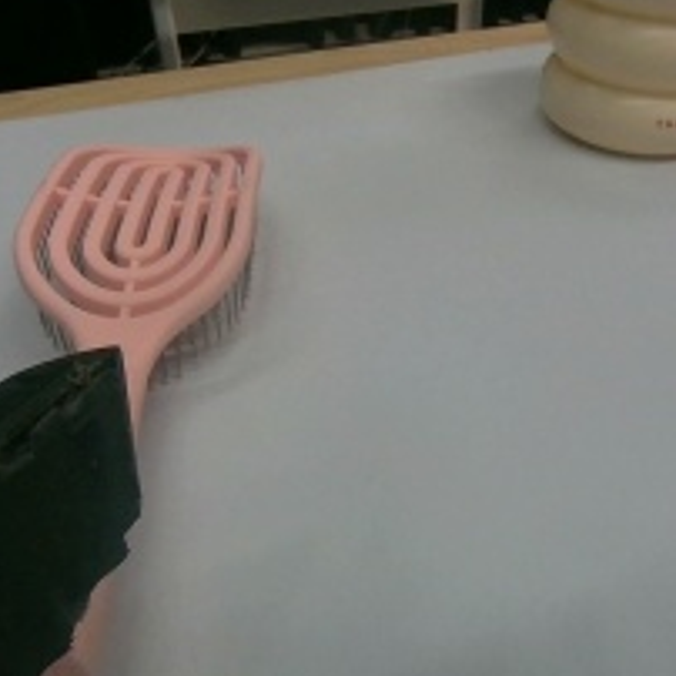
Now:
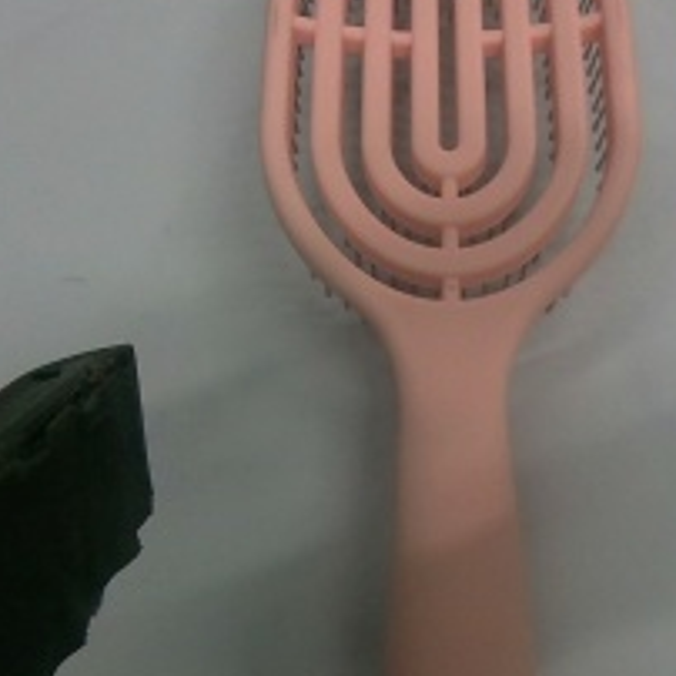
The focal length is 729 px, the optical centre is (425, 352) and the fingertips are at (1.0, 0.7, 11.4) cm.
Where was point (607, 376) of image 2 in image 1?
[247, 394]
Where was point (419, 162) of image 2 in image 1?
[117, 252]
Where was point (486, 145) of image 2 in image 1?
[161, 245]
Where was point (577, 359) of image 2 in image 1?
[228, 384]
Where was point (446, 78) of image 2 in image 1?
[145, 220]
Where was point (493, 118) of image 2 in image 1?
[168, 234]
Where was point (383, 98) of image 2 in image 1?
[102, 225]
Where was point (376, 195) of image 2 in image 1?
[87, 268]
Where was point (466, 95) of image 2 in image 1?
[155, 226]
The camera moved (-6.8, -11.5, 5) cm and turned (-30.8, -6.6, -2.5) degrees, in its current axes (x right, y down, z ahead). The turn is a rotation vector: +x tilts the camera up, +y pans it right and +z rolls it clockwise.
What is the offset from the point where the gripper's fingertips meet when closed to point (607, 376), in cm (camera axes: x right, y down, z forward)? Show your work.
In image 1: (247, 394)
Lens distortion: small
Without the rotation = (247, 394) rotated by (30.8, 6.6, 2.5) degrees = (327, -31)
Disparity in y = -31 - 376 = -407 px
Pixels from centre = -31 - 352 = -383 px
Depth = (focal length * move down - pixels from centre * move ahead) / disparity = (729 * (-11.5) - (-383) * 5) / (-407) = (-8383.5 - (-1915)) / (-407) = -6468.5 / (-407) = 15.9 cm
Right of the camera = (x - centre x) * depth / focal length = (607 - 425) * 15.9 / 729 = 4.0 cm
Down from the camera = (y - centre y) * depth / focal length = (376 - 352) * 15.9 / 729 = 0.5 cm
Offset = (right, down, depth) - fingertips = (4.0, 0.5, 15.9) - (1.0, 0.7, 11.4) = (3.0, -0.2, 4.5) cm
Between the fingers? no
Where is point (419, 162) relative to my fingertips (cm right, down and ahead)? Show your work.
In image 1: (117, 252)
Lens distortion: small
Without the rotation = (117, 252) rotated by (30.8, 6.6, 2.5) degrees = (162, -229)
Disparity in y = -229 - 162 = -391 px
Pixels from centre = -229 - 352 = -581 px
Depth = (focal length * move down - pixels from centre * move ahead) / disparity = (729 * (-11.5) - (-581) * 5) / (-391) = (-8383.5 - (-2905)) / (-391) = -5478.5 / (-391) = 14.0 cm
Right of the camera = (x - centre x) * depth / focal length = (419 - 425) * 14.0 / 729 = -0.1 cm
Down from the camera = (y - centre y) * depth / focal length = (162 - 352) * 14.0 / 729 = -3.6 cm
Offset = (right, down, depth) - fingertips = (-0.1, -3.6, 14.0) - (1.0, 0.7, 11.4) = (-1.1, -4.3, 2.6) cm
Between the fingers? no
